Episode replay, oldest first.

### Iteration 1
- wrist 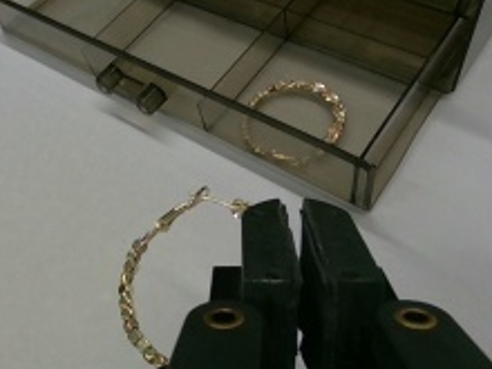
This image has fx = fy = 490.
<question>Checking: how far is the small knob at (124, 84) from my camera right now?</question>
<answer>0.218 metres</answer>
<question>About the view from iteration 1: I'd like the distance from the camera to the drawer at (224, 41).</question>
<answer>0.249 metres</answer>

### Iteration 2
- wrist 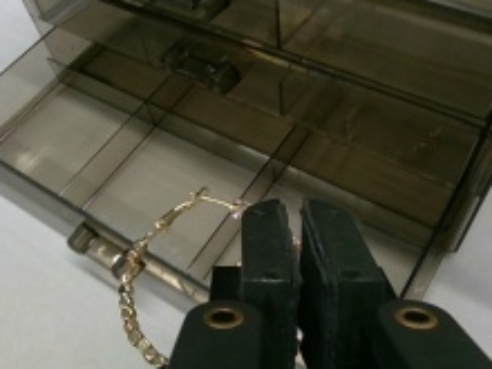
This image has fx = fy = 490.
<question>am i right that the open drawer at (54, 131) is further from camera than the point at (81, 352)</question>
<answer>Yes</answer>
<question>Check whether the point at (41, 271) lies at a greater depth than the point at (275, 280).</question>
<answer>Yes</answer>
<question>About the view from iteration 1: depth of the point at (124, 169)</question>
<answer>0.211 metres</answer>
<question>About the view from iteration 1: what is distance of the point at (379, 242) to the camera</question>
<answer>0.178 metres</answer>
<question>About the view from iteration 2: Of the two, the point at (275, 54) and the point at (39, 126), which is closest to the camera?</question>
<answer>The point at (275, 54)</answer>
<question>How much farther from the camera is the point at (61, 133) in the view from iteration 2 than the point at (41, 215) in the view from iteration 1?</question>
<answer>0.055 metres</answer>
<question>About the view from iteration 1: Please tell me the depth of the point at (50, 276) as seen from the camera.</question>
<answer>0.185 metres</answer>
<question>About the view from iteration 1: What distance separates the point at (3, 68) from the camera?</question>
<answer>0.260 metres</answer>
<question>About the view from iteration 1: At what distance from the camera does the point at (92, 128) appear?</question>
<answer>0.227 metres</answer>
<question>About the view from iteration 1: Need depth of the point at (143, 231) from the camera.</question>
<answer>0.192 metres</answer>
